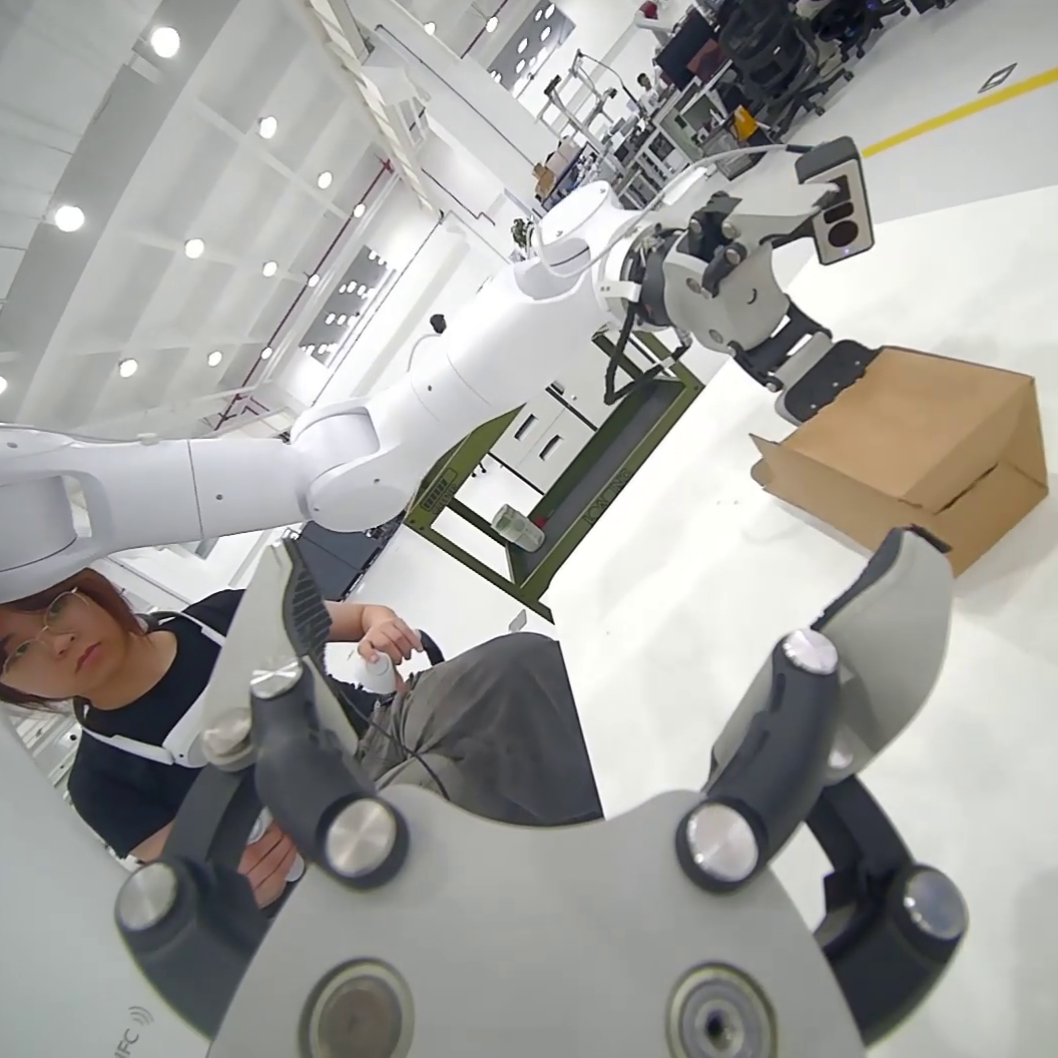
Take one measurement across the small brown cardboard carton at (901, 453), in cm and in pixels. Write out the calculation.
True size ≈ 12.7 cm
Opposite edges: (798, 429), (1047, 487)
Size in the image = sqrt((1047 - 798)^2 + (487 - 429)^2) = 256 px
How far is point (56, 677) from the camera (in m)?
0.56
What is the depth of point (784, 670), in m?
0.07
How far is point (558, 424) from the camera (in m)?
1.89
